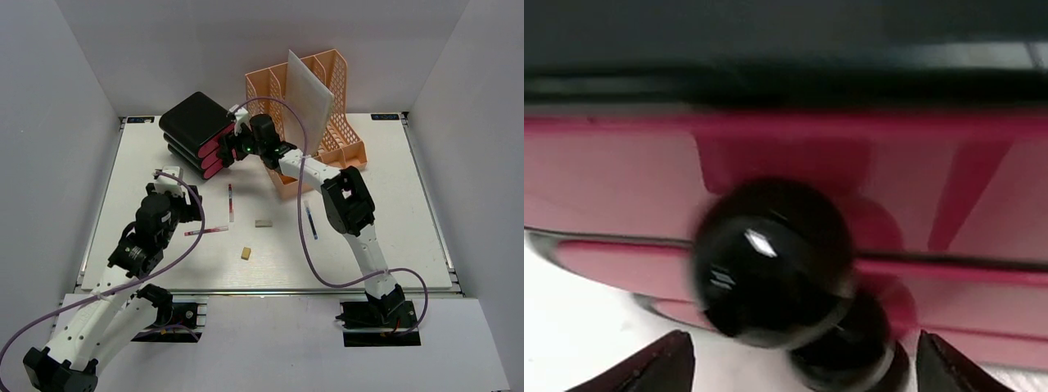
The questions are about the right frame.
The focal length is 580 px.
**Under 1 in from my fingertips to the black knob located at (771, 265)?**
no

